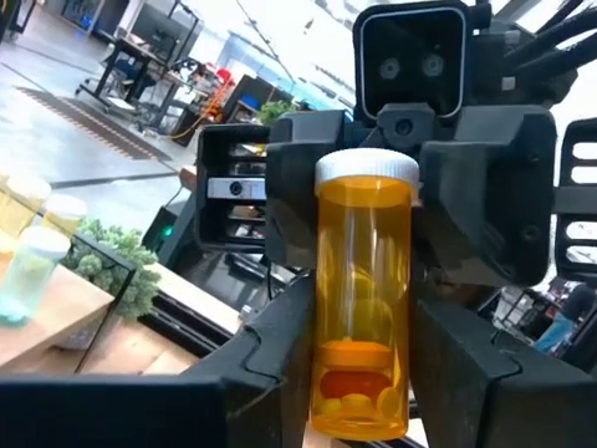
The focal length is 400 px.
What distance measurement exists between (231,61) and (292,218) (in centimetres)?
519.7

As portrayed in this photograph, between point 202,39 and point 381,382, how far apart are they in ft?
17.738

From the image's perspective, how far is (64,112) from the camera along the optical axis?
13.404 feet

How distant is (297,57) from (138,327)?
472.3 centimetres

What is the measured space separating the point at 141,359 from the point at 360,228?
0.509 meters

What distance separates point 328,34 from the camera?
4703mm

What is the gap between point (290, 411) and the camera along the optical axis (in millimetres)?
65

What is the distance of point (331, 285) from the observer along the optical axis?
9.1 centimetres

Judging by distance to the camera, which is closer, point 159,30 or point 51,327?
point 51,327

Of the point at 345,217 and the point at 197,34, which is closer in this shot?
the point at 345,217

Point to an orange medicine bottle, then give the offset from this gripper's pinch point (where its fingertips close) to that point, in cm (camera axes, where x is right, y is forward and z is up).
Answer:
[360,299], offset (-0.4, -2.0, 0.3)

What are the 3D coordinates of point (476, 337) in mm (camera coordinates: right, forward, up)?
(31, 68, -20)

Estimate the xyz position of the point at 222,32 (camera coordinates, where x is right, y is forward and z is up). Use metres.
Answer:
(-0.895, 4.834, 2.257)

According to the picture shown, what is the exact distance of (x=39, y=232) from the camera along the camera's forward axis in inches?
10.31

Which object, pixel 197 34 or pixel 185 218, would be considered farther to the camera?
pixel 197 34

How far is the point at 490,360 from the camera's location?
2.37 inches

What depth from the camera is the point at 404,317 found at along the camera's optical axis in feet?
0.293

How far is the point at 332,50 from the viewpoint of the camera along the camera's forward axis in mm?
4734
